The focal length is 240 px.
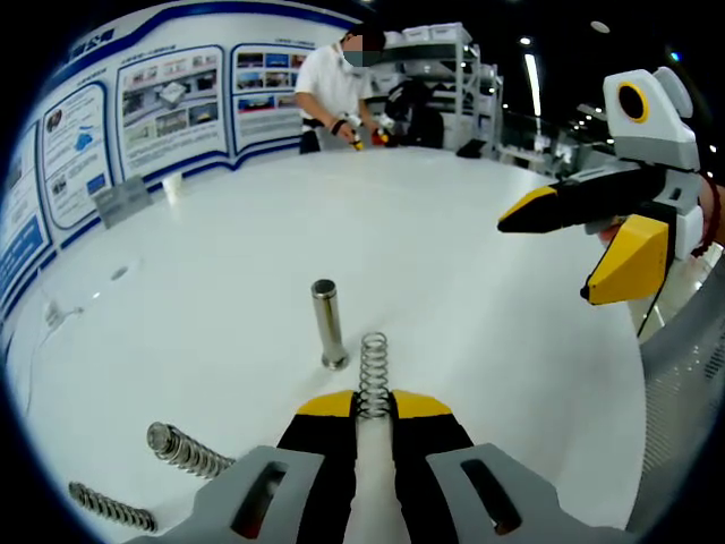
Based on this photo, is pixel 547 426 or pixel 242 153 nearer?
pixel 547 426

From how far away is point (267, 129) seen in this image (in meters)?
1.790

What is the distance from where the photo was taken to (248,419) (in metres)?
0.104

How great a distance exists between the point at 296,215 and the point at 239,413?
290mm

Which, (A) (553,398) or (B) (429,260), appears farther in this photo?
(B) (429,260)

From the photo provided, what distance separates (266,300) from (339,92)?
4.428 feet

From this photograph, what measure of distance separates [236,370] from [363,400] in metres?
0.084

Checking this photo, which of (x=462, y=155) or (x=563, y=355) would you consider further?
(x=462, y=155)

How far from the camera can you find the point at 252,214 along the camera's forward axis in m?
0.356

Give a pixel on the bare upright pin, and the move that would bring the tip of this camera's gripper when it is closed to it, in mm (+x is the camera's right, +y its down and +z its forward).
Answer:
(330, 323), offset (-22, -36, 0)

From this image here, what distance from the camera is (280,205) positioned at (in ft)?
1.254

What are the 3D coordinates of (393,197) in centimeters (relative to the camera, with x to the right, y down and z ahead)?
(4.4, -14.1, 40.4)

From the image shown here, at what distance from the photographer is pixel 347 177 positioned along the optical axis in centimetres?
55.3

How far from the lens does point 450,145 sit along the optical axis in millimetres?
1922

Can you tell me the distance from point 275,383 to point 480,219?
1.138 ft

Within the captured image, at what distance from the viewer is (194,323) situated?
160 millimetres

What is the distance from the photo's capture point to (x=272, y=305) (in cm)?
18.1

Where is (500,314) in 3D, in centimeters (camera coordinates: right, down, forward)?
(10.6, 2.9, 17.1)
